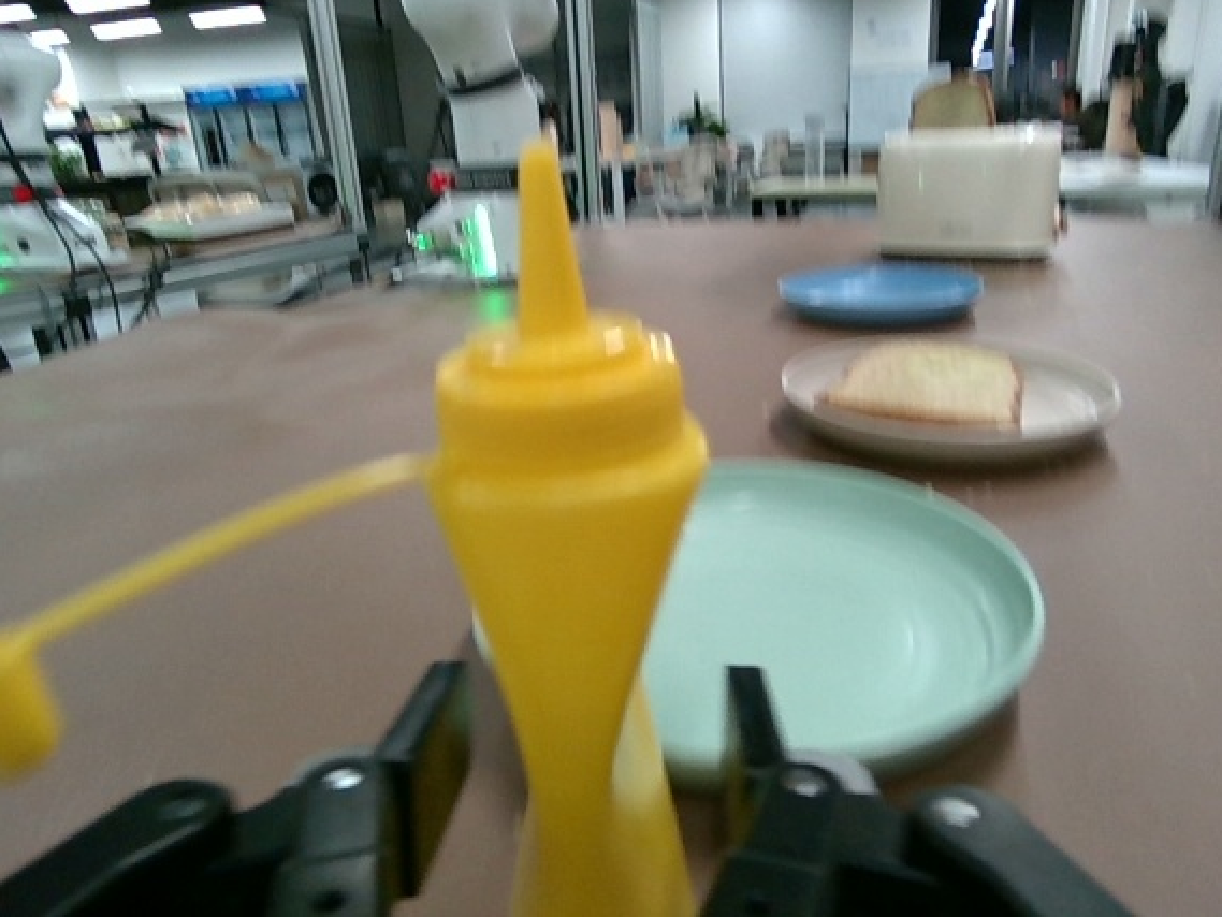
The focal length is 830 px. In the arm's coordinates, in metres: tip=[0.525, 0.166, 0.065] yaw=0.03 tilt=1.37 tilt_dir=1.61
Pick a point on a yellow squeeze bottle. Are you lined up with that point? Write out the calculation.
Yellow squeeze bottle: at (565, 510)
Going straight down, the gripper lands: below the picture
Offset right in the picture: about 0.002 m
Offset up in the picture: about -0.036 m, ignoring height (the point only appears above the landing spot because of the viewpoint)
Picture right, in the arm's axes = (cos(yaw), sin(yaw)) = (cos(0.03), sin(0.03)) = (1.000, 0.030)
Picture up, in the arm's axes = (-sin(yaw), cos(yaw)) = (-0.030, 1.000)
Move = offset right * picture right + offset up * picture up = 0.002 * (1.000, 0.030) + (-0.036) * (-0.030, 1.000) = (0.003, -0.036) m
Target = tip + move = (0.525, 0.166) + (0.003, -0.036) = (0.528, 0.130) m
Distance to move = sqrt(0.003^2 + (-0.036)^2) = 0.036 m
Lined up (within 0.02 m)? 0.036 >= 0.02, so no
